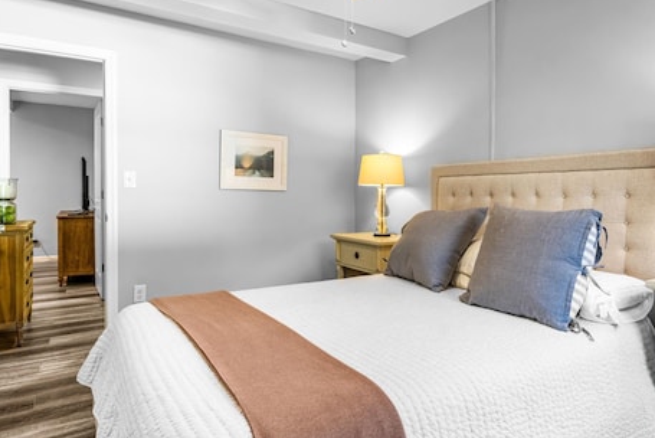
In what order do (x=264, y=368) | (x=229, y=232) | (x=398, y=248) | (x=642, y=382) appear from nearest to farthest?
(x=264, y=368) → (x=642, y=382) → (x=398, y=248) → (x=229, y=232)

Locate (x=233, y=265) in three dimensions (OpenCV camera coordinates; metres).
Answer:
(-0.73, 0.36, 3.70)

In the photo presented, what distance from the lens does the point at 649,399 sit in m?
1.67

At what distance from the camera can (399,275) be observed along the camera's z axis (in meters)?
2.54

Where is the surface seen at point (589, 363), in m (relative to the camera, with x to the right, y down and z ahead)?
(0.89, 0.49, 1.49)

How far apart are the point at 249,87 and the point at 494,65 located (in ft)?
6.22

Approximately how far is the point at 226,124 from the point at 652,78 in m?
2.80

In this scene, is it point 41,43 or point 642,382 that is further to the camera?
point 41,43

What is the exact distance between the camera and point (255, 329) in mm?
1661

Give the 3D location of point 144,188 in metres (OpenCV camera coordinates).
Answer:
(-1.27, -0.22, 3.30)

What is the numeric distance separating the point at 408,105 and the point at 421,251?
1.60 meters

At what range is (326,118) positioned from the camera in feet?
13.2

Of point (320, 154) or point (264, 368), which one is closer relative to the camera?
point (264, 368)

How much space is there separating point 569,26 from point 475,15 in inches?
28.3

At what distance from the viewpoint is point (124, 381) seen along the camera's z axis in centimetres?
140

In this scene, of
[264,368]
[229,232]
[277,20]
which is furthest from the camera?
[229,232]

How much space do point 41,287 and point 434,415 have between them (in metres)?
5.55

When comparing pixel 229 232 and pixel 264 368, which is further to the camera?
pixel 229 232

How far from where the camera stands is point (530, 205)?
2.48 m

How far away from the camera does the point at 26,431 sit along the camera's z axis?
230 centimetres

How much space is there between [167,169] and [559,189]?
103 inches

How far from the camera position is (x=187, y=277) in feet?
11.5

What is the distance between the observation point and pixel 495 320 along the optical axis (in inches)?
68.9
